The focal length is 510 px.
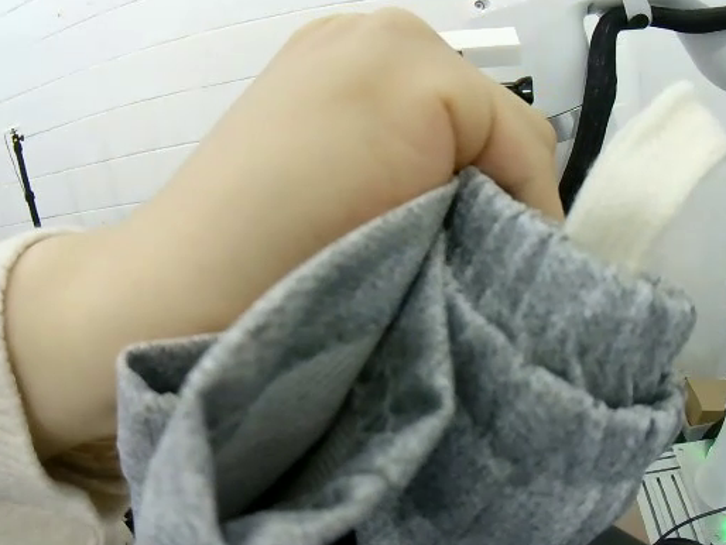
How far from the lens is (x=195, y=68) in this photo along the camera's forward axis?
1597 millimetres

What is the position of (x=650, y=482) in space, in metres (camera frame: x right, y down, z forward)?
(0.483, 0.352, 0.713)

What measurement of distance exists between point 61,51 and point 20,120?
369 mm

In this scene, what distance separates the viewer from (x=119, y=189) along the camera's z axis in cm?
179.8

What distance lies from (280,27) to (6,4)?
125.7 centimetres

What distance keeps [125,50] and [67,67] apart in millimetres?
285

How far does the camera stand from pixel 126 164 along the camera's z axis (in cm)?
175.5

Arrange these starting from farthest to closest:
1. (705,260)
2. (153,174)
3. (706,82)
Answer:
(153,174), (705,260), (706,82)

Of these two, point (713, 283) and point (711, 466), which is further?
point (713, 283)

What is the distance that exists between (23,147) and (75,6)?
2.109 feet

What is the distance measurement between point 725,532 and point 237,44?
1811 millimetres

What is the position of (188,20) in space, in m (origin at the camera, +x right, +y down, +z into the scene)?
(-0.600, -0.864, 1.535)

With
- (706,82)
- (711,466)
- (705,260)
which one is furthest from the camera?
(705,260)

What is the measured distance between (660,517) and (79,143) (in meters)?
2.126

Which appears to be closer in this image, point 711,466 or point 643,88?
point 711,466

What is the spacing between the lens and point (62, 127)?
173.1cm

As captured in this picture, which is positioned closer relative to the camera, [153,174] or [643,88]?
[643,88]

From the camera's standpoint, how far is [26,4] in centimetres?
153.5

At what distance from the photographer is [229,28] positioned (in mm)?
1536

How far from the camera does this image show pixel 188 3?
1.510 meters

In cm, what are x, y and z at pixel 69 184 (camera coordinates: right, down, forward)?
(-119.2, -36.3, 182.2)

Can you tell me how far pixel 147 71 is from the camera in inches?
63.56

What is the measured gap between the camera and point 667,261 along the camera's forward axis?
60.73 inches
